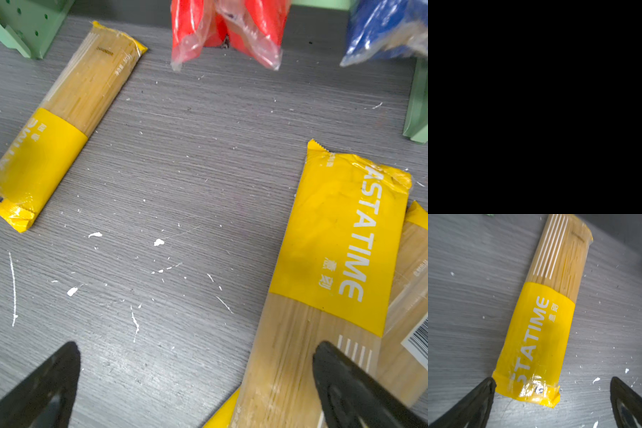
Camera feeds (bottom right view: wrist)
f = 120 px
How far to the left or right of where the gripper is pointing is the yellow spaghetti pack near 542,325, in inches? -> left 0.3
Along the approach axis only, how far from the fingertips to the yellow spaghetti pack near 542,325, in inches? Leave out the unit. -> 2.4
